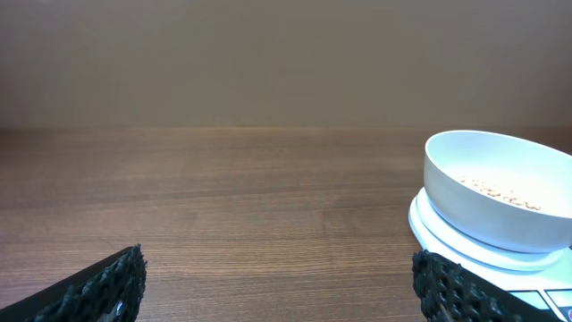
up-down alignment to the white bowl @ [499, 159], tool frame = 3.3 inches down
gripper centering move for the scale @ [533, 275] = 9.3 inches to the right, 5.8 inches down
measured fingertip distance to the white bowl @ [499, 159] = 15.0 inches
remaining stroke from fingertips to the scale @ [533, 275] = 5.0 inches
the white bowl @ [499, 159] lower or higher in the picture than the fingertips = higher
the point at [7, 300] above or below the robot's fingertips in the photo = below
